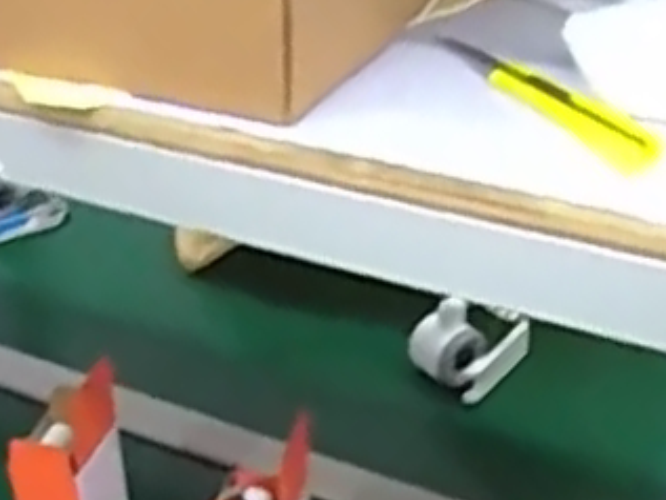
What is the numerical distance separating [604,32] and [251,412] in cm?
90.8

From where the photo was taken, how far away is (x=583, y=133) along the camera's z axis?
0.556m

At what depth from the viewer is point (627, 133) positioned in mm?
547

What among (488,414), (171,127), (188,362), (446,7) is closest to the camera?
(171,127)

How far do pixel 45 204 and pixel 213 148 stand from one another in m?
1.037

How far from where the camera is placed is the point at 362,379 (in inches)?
52.64

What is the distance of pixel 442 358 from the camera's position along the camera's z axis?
125.6cm

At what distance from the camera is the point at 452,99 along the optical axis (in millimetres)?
593

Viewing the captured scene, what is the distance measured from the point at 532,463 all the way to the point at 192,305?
0.411m

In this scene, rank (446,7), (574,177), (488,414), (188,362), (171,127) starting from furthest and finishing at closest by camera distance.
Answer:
(188,362)
(488,414)
(446,7)
(171,127)
(574,177)

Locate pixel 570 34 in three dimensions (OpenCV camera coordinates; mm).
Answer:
(108, -98, 584)

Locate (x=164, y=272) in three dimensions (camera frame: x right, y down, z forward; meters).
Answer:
(-0.192, 0.025, 1.447)

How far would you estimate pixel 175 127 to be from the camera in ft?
1.903

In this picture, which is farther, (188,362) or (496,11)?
(188,362)

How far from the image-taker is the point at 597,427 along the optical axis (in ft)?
4.331

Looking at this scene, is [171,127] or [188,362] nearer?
[171,127]

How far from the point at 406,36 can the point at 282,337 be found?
76.3cm

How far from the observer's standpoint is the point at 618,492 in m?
1.333

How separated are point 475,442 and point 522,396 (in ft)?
0.227

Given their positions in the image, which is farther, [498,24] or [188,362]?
[188,362]

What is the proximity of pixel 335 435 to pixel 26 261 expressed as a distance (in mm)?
442

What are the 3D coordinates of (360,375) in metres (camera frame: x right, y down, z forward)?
(0.028, 0.130, 1.337)

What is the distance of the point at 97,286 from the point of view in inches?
58.12
